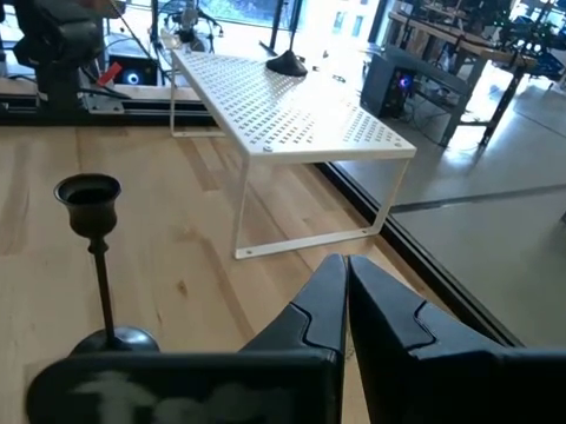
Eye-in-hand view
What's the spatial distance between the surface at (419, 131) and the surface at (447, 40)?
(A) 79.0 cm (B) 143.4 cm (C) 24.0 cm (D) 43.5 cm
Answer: A
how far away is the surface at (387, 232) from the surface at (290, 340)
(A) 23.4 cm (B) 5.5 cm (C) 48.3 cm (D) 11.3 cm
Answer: C
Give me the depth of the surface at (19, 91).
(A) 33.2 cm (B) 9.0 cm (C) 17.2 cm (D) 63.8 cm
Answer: D
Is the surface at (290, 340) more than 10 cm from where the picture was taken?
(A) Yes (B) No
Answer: B
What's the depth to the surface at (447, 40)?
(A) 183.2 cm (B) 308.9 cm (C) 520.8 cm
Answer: B
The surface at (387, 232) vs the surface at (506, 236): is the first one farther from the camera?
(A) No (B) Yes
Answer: A
